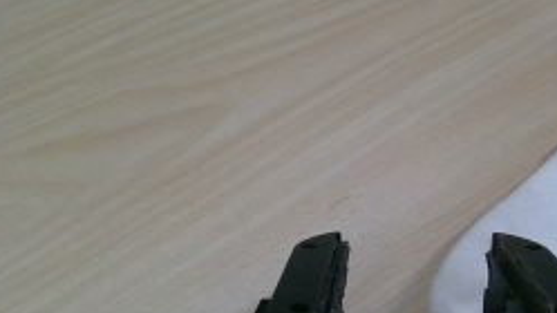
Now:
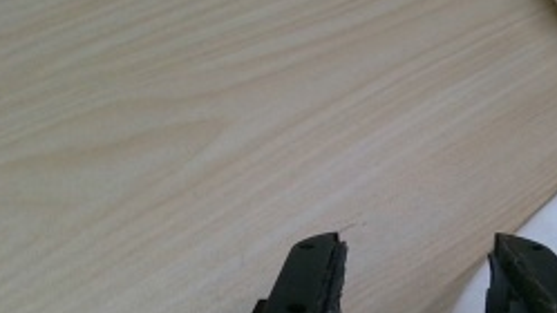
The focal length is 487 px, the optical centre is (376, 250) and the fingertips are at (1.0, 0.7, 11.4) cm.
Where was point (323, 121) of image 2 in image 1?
[320, 103]
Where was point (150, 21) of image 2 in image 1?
[156, 16]
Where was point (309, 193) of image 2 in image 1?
[307, 169]
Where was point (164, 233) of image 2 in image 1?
[172, 208]
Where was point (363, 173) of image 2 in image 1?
[358, 149]
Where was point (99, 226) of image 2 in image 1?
[113, 203]
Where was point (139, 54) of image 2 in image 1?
[146, 47]
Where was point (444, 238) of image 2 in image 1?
[434, 207]
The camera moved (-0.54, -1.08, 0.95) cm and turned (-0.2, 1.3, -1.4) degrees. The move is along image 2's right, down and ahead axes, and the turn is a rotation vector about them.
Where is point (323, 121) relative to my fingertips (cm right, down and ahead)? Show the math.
In image 1: (320, 103)
Lens distortion: small
Without the rotation = (320, 103) rotated by (0.2, -1.3, 1.4) degrees = (312, 99)
Shift in y = 99 − 121 = -22 px
Pixels from centre = 99 − 250 = -151 px
Depth = (focal length × move down − pixels from centre × move ahead) / shift = (487 × (-1.08) − (-151) × 0.95) / (-22) = (-525.96 − (-143.45)) / (-22) = -382.51 / (-22) = 17.4 cm
Right of the camera = (x − centre x) × depth / focal length = (323 − 376) × 17.4 / 487 = -1.9 cm
Down from the camera = (y − centre y) × depth / focal length = (121 − 250) × 17.4 / 487 = -4.6 cm
From the fingertips = (right, down, depth) − fingertips = (-1.9, -4.6, 17.4) − (1.0, 0.7, 11.4) = (-2.9, -5.3, 6.0) cm
Would closing now pinch that exact spot? no
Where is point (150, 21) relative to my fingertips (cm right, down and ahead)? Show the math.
In image 1: (156, 16)
Lens distortion: small
Without the rotation = (156, 16) rotated by (0.2, -1.3, 1.4) degrees = (148, 6)
Shift in y = 6 − 21 = -15 px
Pixels from centre = 6 − 250 = -244 px
Depth = (focal length × move down − pixels from centre × move ahead) / shift = (487 × (-1.08) − (-244) × 0.95) / (-15) = (-525.96 − (-231.8)) / (-15) = -294.16 / (-15) = 19.6 cm
Right of the camera = (x − centre x) × depth / focal length = (150 − 376) × 19.6 / 487 = -9.1 cm
Down from the camera = (y − centre y) × depth / focal length = (21 − 250) × 19.6 / 487 = -9.2 cm
From the fingertips = (right, down, depth) − fingertips = (-9.1, -9.2, 19.6) − (1.0, 0.7, 11.4) = (-10.1, -9.9, 8.2) cm
Would closing now pinch that exact spot? no
